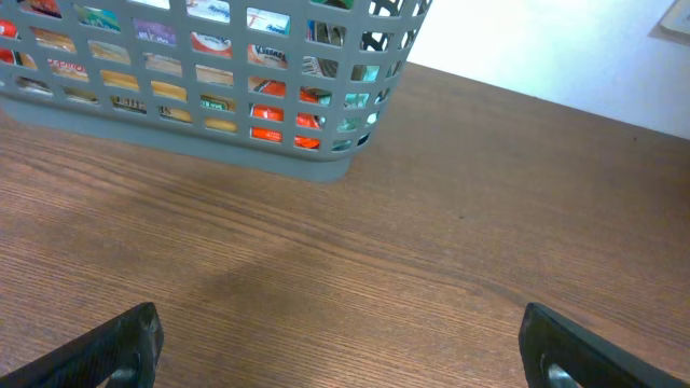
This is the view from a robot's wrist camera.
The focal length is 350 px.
Left/right offset of the basket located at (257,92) with respect to the end effector?

left: 63 mm

Give the vertical distance between the gripper's pointing direction and the basket in the hand-mounted camera view.

up: 32 mm

At what distance from the camera does the basket appear?

about 256 mm

